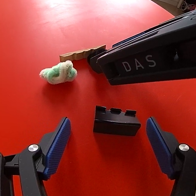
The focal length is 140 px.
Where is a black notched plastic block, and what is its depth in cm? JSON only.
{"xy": [116, 122], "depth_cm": 11.6}
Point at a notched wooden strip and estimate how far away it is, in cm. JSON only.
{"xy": [80, 55], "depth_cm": 16.9}
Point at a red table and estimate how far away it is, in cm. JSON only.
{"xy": [21, 27], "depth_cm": 19.9}
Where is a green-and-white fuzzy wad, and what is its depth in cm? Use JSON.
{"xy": [59, 76], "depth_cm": 13.7}
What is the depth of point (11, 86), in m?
0.136
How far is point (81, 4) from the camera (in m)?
0.266
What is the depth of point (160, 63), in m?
0.077
